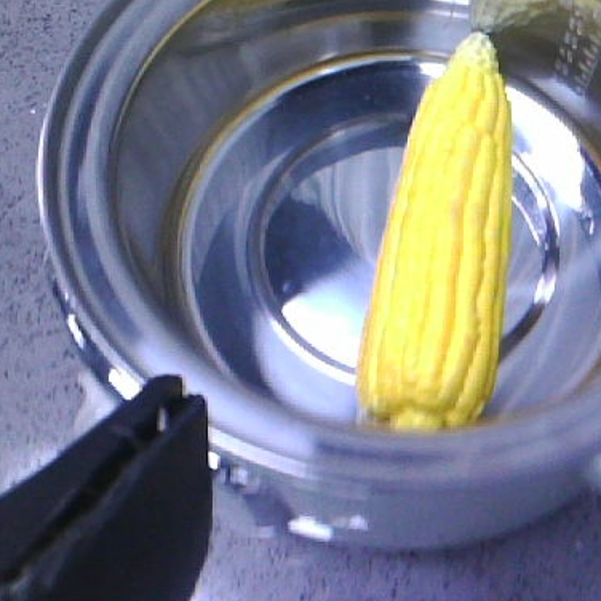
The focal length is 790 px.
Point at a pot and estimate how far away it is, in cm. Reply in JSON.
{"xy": [232, 107], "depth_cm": 33.5}
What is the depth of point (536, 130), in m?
0.347
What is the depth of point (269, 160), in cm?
35.2
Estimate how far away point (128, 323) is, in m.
0.229
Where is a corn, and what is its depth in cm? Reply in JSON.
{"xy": [432, 331], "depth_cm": 26.7}
